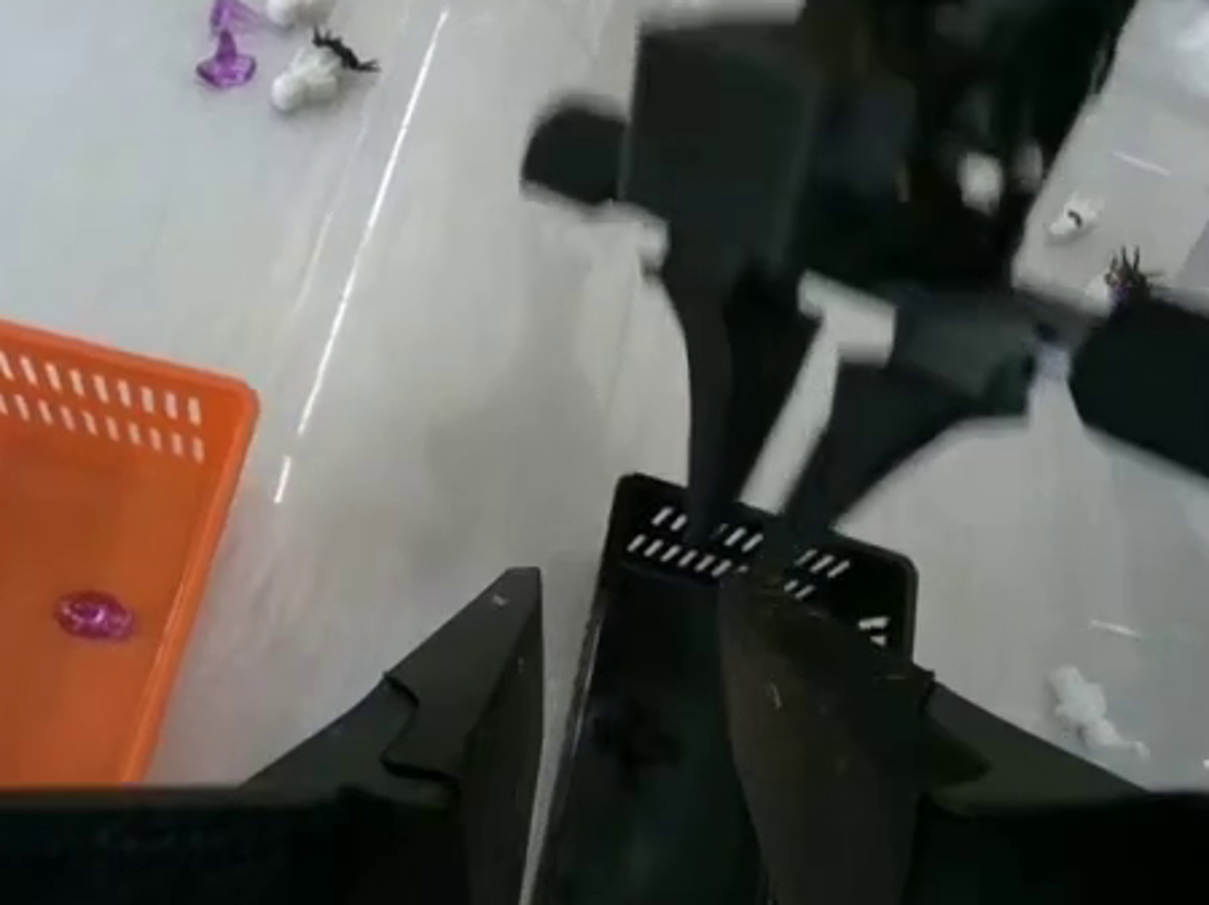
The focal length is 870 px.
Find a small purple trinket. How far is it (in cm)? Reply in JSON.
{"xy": [98, 618], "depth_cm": 27.8}
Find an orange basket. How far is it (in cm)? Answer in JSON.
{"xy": [1, 465], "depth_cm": 28.7}
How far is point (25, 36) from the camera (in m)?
0.342
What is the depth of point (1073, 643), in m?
0.377
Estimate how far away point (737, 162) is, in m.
0.148
